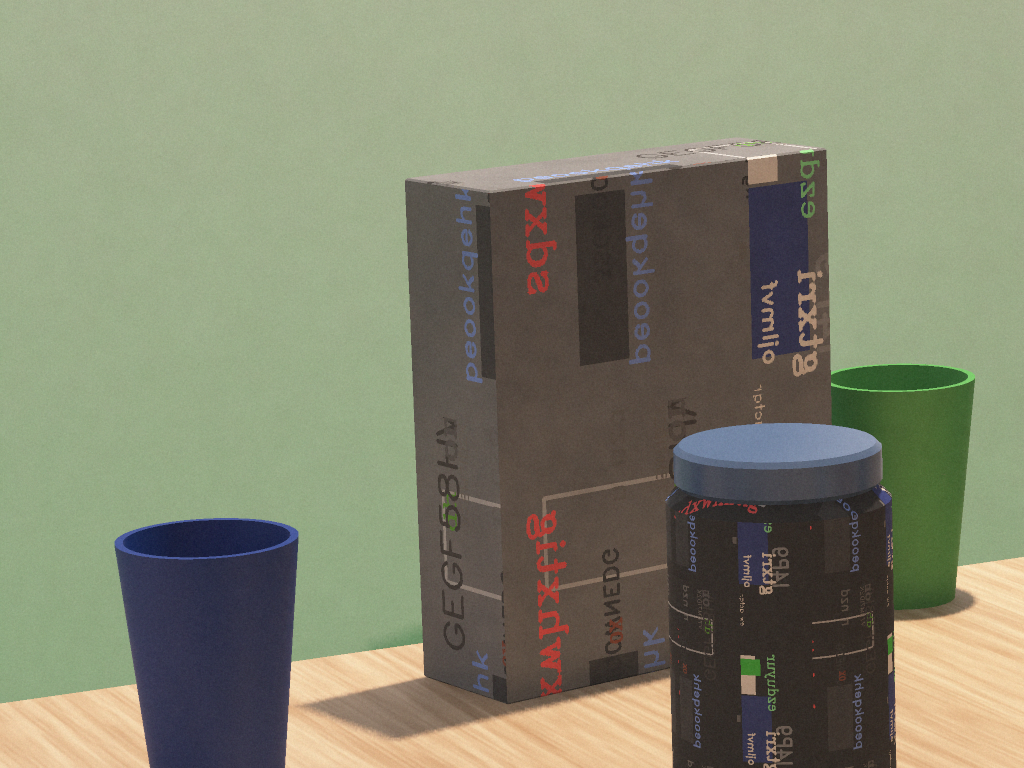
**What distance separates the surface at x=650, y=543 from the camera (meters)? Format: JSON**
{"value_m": 1.53}

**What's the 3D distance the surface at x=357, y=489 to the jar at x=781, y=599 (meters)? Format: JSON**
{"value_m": 2.89}

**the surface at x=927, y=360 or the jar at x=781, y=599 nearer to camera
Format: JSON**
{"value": "jar at x=781, y=599"}

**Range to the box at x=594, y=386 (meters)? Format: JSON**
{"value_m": 1.50}

